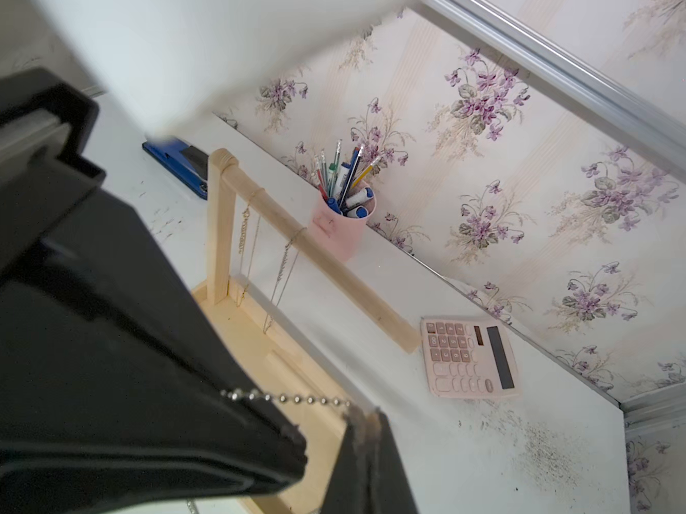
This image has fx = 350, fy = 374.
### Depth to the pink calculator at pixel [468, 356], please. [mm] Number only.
559

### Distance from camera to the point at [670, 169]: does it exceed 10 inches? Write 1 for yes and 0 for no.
1

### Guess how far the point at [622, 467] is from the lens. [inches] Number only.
22.3

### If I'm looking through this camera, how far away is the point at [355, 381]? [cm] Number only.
50.6

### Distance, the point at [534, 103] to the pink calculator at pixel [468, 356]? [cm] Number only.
36.7

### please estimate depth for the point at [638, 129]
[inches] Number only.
14.7

